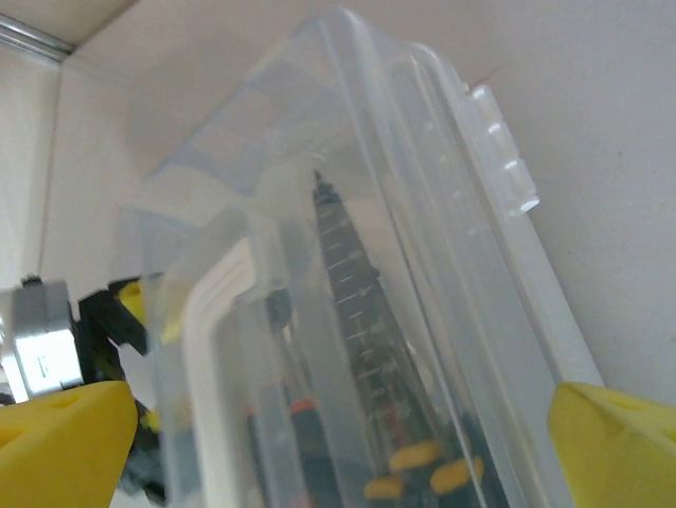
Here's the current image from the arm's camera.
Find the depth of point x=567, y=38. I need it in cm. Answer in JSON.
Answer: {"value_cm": 19.9}
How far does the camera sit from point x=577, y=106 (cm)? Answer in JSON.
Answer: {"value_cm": 19.2}
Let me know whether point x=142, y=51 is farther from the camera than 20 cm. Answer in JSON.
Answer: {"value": true}
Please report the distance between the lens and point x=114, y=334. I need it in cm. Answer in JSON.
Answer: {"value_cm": 30.0}
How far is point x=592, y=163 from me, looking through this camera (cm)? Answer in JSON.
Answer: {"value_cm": 18.6}
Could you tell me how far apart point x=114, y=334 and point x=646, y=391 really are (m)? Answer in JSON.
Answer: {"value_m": 0.316}
